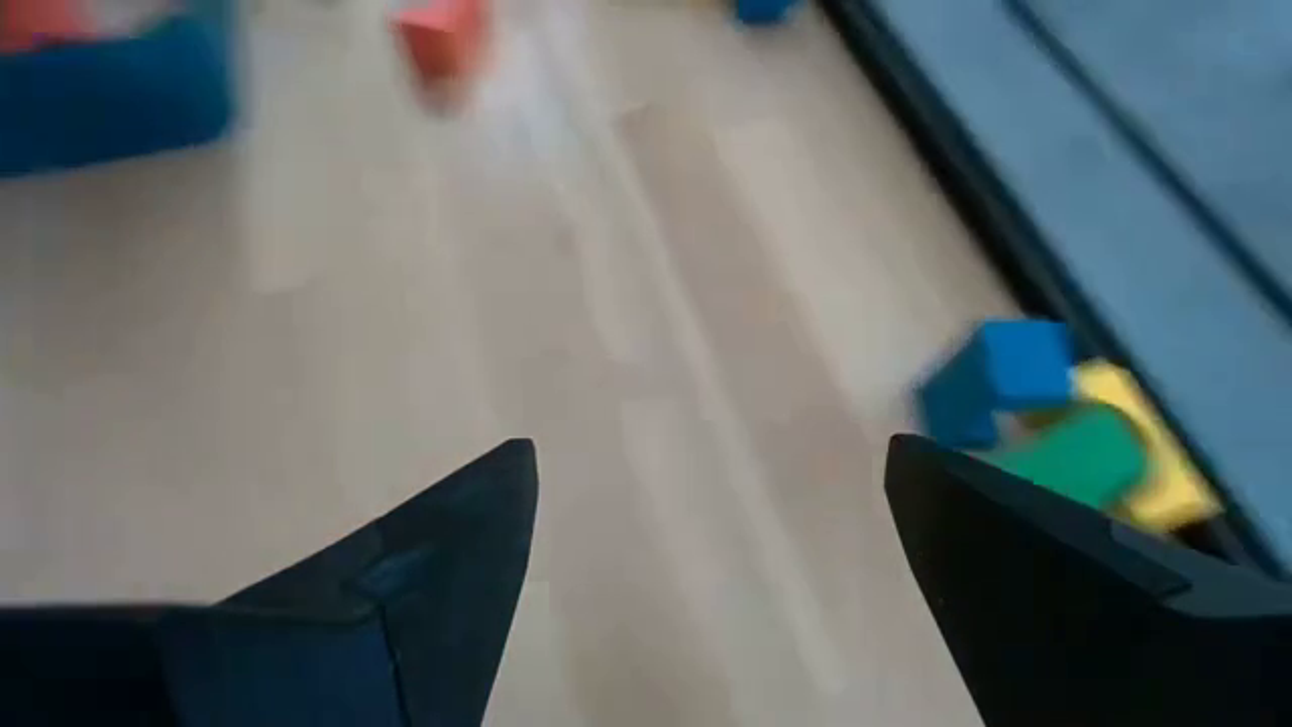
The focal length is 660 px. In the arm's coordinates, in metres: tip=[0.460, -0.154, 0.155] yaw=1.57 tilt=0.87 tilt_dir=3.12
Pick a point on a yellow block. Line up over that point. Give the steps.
Yellow block: at (1167, 503)
Spot straight below the gripper: (658, 609)
Gap right in the image ≈ 0.186 m
Gap up in the image ≈ 0.034 m
Image right, in the arm's axes = (cos(yaw), sin(yaw)) = (cos(1.57), sin(1.57)) = (0.001, 1.000)
Image up, in the arm's axes = (-sin(yaw), cos(yaw)) = (-1.000, 0.001)
Move = gap right × image right + gap up × image up = 0.186 × (0.001, 1.000) + 0.034 × (-1.000, 0.001) = (-0.034, 0.186) m
New position = tip + move = (0.460, -0.154) + (-0.034, 0.186) = (0.426, 0.032) m
Distance to move = √((-0.034)² + 0.186²) = 0.189 m
Lined up before the move (within 0.02 m)? 0.189 ≥ 0.02, so no
